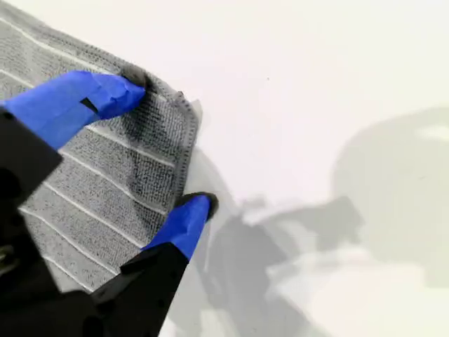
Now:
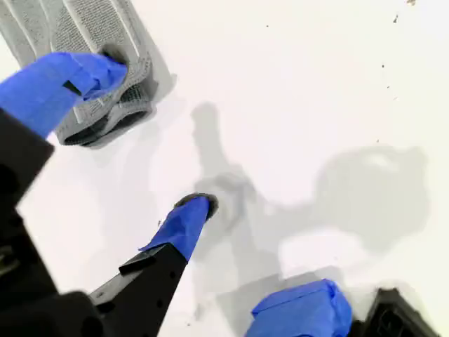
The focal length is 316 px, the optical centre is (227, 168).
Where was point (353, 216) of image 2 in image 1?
out of view
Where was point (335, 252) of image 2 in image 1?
out of view
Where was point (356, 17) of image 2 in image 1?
out of view
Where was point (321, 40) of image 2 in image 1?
out of view
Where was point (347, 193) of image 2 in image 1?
out of view
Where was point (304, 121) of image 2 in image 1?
out of view
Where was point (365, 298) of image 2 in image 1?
out of view
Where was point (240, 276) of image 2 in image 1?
out of view
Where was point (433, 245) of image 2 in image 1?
out of view
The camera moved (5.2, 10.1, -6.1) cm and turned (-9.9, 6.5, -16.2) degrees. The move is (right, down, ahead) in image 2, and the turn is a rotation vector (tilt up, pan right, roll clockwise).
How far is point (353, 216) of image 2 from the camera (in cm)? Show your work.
Match in image 1: out of view, so can't triangulate
Depth: about 16.4 cm
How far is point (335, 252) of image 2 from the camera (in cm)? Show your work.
Match in image 1: out of view, so can't triangulate
Depth: about 16.9 cm
